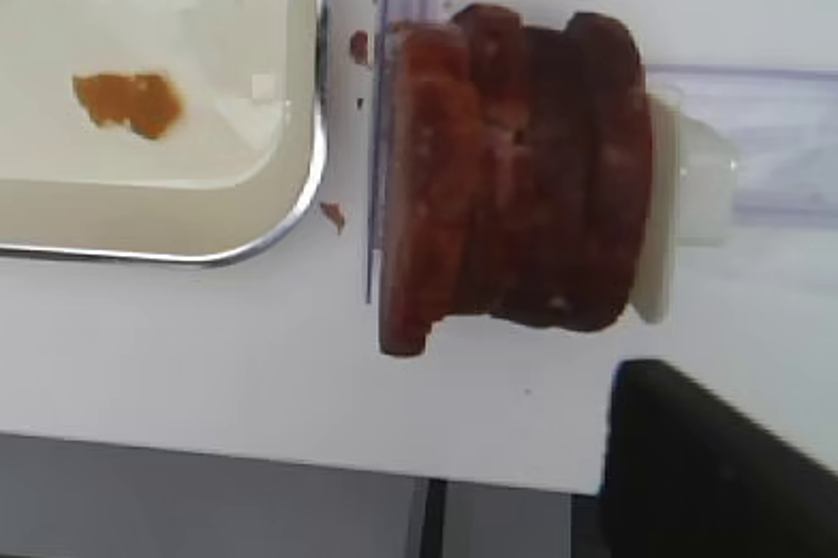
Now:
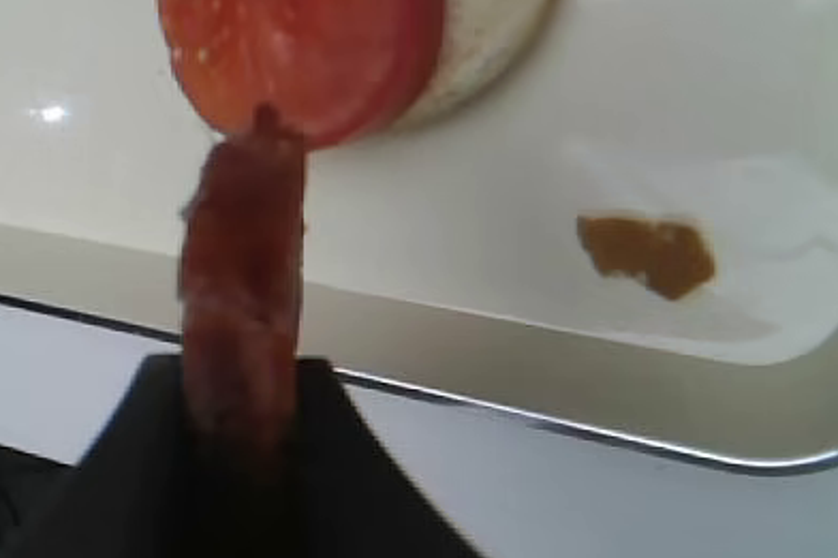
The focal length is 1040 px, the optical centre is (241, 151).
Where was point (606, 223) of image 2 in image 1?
[94, 80]
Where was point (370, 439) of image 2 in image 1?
on the gripper
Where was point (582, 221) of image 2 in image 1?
[76, 80]
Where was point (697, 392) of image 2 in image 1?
[175, 212]
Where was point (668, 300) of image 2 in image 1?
[149, 140]
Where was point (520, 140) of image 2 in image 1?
[17, 10]
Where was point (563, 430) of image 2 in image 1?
[61, 254]
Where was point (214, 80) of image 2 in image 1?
out of view
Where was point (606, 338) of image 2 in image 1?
[107, 181]
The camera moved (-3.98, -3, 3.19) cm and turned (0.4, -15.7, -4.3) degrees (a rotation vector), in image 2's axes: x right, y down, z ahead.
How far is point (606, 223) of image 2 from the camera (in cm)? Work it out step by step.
Same point in image 1: (94, 80)
Lens distortion: small
Corrected for the turn = (94, 80) rotated by (-0.4, 15.7, 4.3) degrees = (386, 87)
Parallax in x = 386 - 606 = -220 px
Pixels from centre = 386 - 241 = 145 px
Depth = (focal length × move right - pixels from centre × move ahead) / parallax = (1040 × (-3.98) - 145 × 3.19) / (-220) = (-4139.2 - 462.55) / (-220) = -4601.75 / (-220) = 20.9 cm
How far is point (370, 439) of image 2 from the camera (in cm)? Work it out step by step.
Same point in image 1: it moves with the camera, so can't triangulate
Depth by eye ≈ 9.6 cm
